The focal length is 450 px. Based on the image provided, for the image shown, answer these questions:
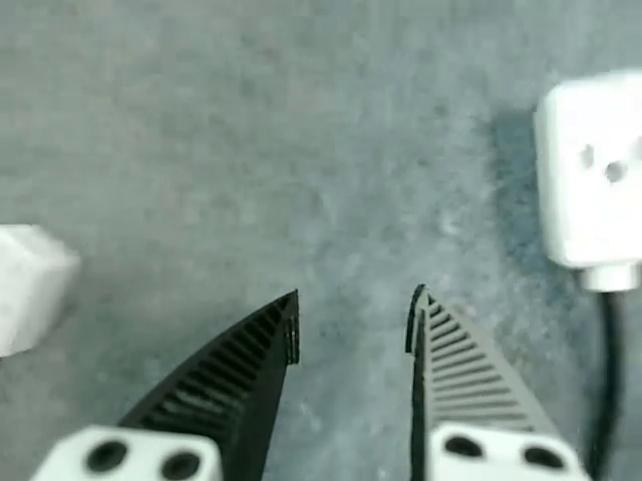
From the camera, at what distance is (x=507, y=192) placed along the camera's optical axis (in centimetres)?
14.2

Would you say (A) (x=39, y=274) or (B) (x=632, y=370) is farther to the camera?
(A) (x=39, y=274)

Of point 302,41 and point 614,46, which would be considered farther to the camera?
point 302,41

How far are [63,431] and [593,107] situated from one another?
0.230 m

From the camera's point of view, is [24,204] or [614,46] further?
[24,204]

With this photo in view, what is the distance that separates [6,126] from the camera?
0.190 m

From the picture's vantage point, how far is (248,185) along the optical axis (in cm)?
16.3

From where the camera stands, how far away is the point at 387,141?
14.9cm

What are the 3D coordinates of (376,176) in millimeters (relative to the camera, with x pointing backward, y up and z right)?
(-151, 21, 19)

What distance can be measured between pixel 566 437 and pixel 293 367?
0.090 metres

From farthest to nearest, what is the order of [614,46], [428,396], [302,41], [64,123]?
1. [64,123]
2. [302,41]
3. [614,46]
4. [428,396]

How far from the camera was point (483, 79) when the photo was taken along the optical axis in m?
0.141

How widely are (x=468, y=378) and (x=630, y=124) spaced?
0.094 meters

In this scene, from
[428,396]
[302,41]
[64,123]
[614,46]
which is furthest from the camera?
[64,123]

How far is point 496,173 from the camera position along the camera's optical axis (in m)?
0.142

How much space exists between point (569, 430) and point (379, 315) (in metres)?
0.068

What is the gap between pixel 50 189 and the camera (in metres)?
0.185

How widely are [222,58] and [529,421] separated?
14.7cm

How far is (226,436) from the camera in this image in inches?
3.19

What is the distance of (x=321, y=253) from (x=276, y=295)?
0.023 meters

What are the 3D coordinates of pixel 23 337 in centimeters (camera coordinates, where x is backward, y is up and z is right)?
(-17.3, -3.7, -11.3)

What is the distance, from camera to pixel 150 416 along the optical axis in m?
0.083

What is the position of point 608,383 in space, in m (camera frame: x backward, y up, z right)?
(-0.137, -0.043, 0.087)
